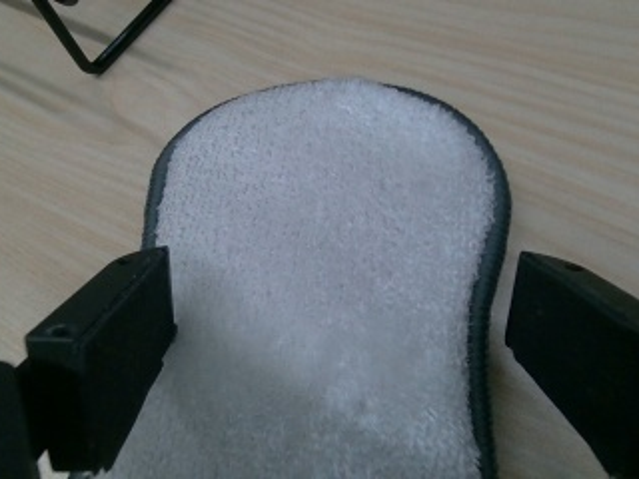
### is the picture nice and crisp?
not really, it looks a bit soft and grainy.

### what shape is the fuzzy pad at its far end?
it's rounded at the far end, with the sides curving inward below that.

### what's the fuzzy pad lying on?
a light wood-grain surface

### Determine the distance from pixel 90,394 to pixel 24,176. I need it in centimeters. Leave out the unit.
11.2

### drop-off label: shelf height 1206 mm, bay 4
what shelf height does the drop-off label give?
the label gives a shelf height of 1206 mm.

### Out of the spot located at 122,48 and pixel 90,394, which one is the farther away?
spot located at 122,48

